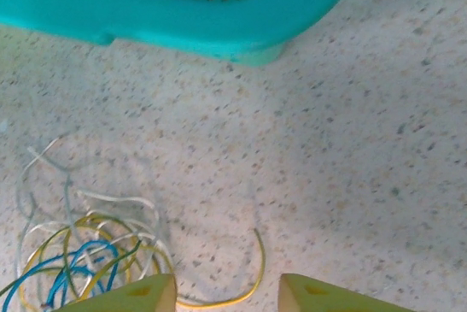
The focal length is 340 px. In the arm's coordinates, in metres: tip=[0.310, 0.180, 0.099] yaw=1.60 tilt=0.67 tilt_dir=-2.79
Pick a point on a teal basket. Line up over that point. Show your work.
Teal basket: at (234, 9)
Where the gripper would land: (267, 259)
Error right in the image ≈ 0.008 m, after correcting for the viewing angle (in raw pixels, the point is left of the landing spot)
Error up in the image ≈ 0.071 m
Image right, in the arm's axes = (cos(yaw), sin(yaw)) = (cos(1.60), sin(1.60)) = (-0.029, 1.000)
Image up, in the arm's axes = (-sin(yaw), cos(yaw)) = (-1.000, -0.029)
Move = error right · image right + error up · image up = 0.008 · (-0.029, 1.000) + 0.071 · (-1.000, -0.029) = (-0.071, 0.006) m
Goal = tip + move = (0.310, 0.180) + (-0.071, 0.006) = (0.239, 0.186) m
Distance to move = √((-0.071)² + 0.006²) = 0.071 m
Lined up already (within 0.02 m)? 0.071 ≥ 0.02, so no
